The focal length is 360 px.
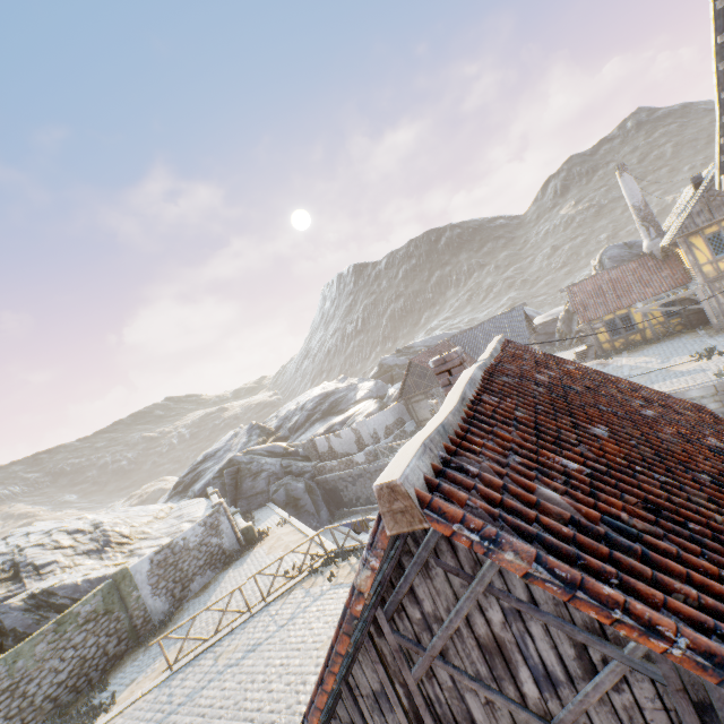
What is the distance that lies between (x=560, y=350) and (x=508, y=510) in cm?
3872

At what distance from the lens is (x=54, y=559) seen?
20.5 m

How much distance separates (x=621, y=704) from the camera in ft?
8.18

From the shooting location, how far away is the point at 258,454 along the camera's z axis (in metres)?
32.7

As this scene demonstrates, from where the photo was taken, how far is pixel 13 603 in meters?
15.9

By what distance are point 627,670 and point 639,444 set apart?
2538mm

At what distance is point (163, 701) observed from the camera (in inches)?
443

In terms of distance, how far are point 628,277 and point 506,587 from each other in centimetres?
3070

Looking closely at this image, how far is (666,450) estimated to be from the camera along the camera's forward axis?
13.9ft

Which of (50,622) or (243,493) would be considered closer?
(50,622)

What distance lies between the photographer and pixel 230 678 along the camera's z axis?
10922mm

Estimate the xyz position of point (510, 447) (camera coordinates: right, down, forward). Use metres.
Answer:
(1.30, 0.75, 3.17)

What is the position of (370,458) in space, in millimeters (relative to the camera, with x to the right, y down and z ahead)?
(635, 7243, 27109)

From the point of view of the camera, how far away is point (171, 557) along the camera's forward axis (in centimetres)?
1825

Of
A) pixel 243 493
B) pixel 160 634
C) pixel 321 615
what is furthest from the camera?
pixel 243 493

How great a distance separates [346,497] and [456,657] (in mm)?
27473

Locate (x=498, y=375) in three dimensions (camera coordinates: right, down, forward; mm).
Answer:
(1983, 189, 5266)

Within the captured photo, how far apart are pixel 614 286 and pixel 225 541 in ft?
103

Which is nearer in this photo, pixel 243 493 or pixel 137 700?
pixel 137 700

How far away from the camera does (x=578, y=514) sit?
8.14 ft

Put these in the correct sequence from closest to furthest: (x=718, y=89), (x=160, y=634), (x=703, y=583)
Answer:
(x=703, y=583), (x=718, y=89), (x=160, y=634)

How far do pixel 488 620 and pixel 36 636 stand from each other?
18822 millimetres

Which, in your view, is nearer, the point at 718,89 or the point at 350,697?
the point at 350,697
